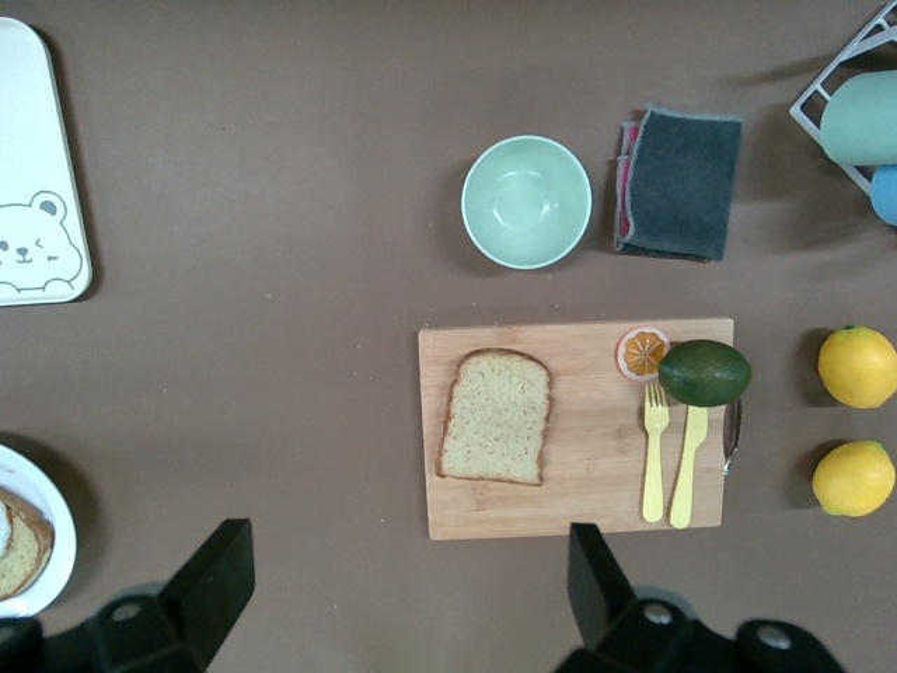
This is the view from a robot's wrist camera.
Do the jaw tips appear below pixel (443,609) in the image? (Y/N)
N
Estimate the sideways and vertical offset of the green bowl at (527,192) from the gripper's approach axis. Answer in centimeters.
Right by 8.9 centimeters; up by 15.9 centimeters
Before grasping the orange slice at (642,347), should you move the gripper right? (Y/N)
Y
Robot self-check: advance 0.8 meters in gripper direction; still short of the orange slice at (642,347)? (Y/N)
N
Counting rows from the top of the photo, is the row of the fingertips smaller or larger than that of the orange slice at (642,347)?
Larger
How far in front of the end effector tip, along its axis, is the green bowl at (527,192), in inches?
15.3 inches
